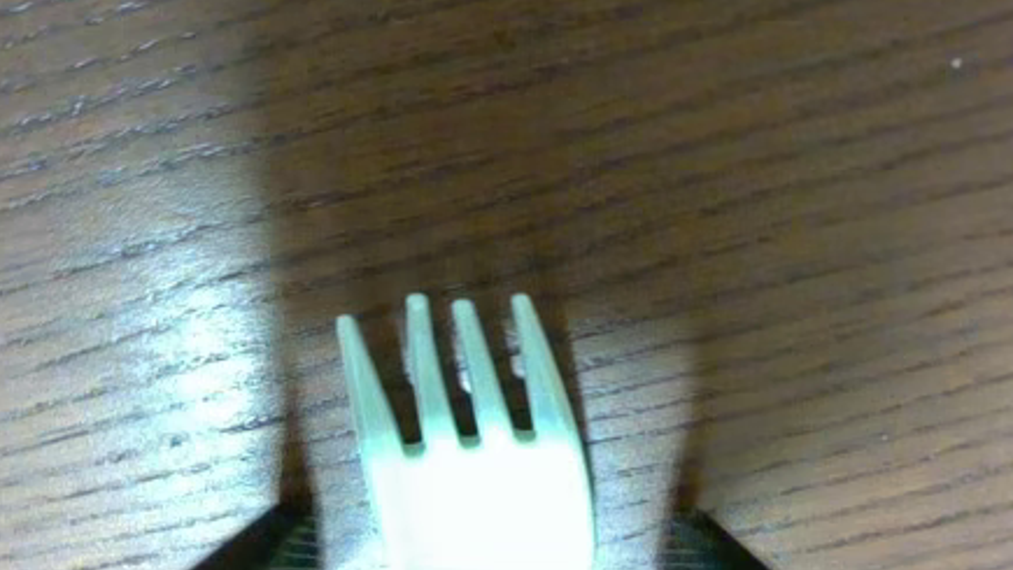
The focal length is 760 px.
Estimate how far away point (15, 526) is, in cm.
9.6
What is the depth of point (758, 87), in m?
0.072
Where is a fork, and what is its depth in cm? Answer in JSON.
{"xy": [480, 499], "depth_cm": 9.1}
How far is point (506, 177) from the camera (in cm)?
7.6
